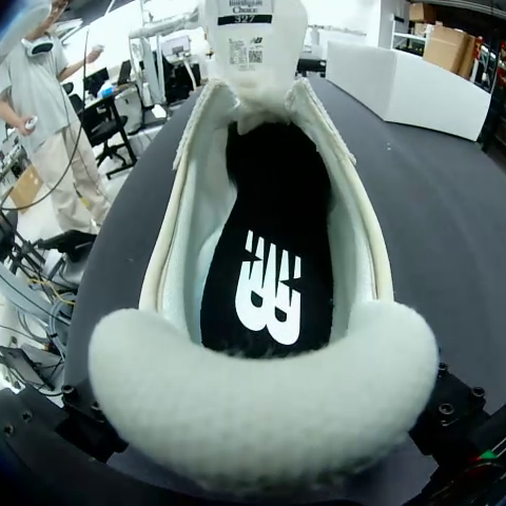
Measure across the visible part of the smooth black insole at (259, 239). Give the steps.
True span ≈ 5.7 cm
Opposite edges: (221, 237), (328, 245)
Apparent span = √((328 - 221)² + (245 - 237)²) = 107 px
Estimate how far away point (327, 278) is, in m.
0.104
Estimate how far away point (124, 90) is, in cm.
120.4
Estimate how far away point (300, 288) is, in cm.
10.1
